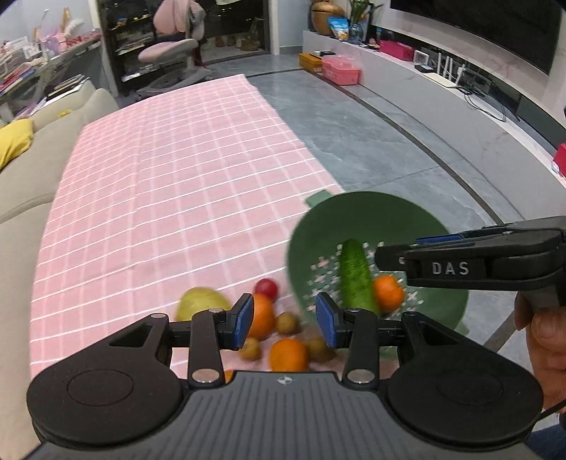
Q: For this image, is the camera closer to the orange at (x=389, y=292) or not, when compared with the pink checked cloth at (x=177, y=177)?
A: yes
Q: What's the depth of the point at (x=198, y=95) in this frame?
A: roughly 71.5 cm
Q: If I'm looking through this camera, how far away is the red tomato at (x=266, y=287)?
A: roughly 29.4 cm
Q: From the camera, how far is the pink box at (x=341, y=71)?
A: roughly 166.1 cm
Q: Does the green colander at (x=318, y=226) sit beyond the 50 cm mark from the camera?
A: no
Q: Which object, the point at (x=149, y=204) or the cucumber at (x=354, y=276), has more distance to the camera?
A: the point at (x=149, y=204)
